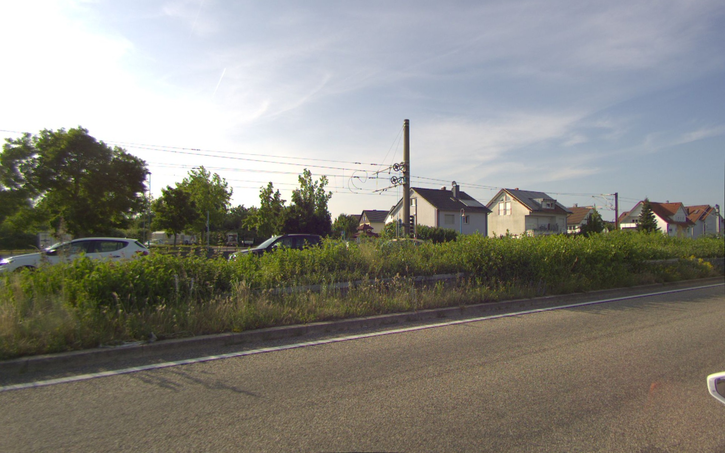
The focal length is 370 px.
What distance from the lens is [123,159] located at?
89.9ft

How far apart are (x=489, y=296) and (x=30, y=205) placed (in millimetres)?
32713

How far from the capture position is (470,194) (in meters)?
61.3

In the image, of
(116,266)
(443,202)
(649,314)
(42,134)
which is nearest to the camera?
(116,266)

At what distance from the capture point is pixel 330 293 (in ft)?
21.3

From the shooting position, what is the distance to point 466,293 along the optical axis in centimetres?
720

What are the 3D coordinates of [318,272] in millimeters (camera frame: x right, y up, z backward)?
(-883, -778, -6999)

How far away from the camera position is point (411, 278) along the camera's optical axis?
7.60m

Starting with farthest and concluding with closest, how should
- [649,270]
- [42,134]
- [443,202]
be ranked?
[443,202] > [42,134] > [649,270]

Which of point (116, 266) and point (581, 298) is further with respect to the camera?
point (581, 298)

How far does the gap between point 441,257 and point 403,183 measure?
1930cm

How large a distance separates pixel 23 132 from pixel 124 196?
748cm

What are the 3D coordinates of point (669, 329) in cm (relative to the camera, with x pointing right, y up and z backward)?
(467, -148, -572)

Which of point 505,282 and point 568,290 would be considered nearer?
point 505,282

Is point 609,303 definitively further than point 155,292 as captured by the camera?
Yes

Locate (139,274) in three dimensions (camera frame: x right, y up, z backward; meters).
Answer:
(-3.24, -0.63, -5.33)

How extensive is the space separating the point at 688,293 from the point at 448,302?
677 cm

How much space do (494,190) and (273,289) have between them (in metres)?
68.0

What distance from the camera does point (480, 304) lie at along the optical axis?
7115 millimetres

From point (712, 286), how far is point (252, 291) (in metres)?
12.4

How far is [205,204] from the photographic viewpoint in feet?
169

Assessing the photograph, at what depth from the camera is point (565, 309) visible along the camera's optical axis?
693 centimetres

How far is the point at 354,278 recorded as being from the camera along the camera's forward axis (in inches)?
277
